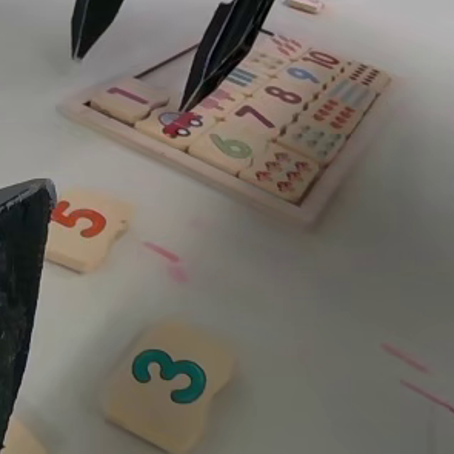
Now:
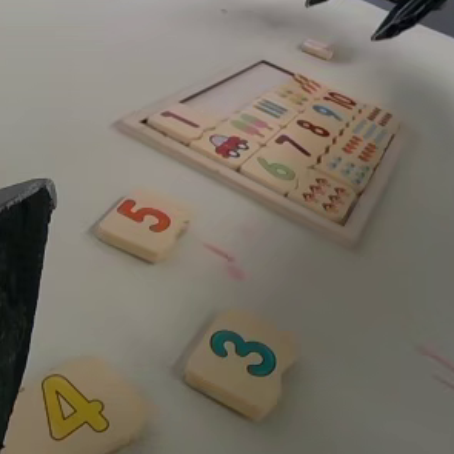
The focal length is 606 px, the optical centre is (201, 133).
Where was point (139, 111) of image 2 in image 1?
[85, 92]
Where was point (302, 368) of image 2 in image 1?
[239, 384]
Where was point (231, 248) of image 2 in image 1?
[175, 246]
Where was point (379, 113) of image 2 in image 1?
[364, 70]
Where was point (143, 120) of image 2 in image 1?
[87, 102]
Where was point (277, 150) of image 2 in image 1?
[236, 123]
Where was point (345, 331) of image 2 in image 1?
[295, 335]
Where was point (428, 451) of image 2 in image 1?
out of view
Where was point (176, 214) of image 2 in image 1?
[112, 214]
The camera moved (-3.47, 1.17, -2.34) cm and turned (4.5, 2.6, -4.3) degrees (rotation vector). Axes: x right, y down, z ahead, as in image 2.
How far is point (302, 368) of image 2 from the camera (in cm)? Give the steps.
In image 1: (239, 384)
Lens distortion: small
With the camera's turn undone = (239, 384) rotated by (-4.5, -2.6, 4.3) degrees = (191, 443)
Shift in x = 191 − 302 = -111 px
Pixels from centre = 191 − 201 = -10 px
Depth = (focal length × move right − pixels from centre × move ahead) / shift = (606 × (-3.47) − (-10) × (-2.34)) / (-111) = (-2102.82 − 23.4) / (-111) = -2126.22 / (-111) = 19.2 cm
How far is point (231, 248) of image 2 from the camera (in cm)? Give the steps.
In image 1: (175, 246)
Lens distortion: small
With the camera's turn undone = (175, 246) rotated by (-4.5, -2.6, 4.3) degrees = (136, 293)
Shift in x = 136 − 231 = -95 px
Pixels from centre = 136 − 201 = -65 px
Depth = (focal length × move right − pixels from centre × move ahead) / shift = (606 × (-3.47) − (-65) × (-2.34)) / (-95) = (-2102.82 − 152.1) / (-95) = -2254.92 / (-95) = 23.7 cm
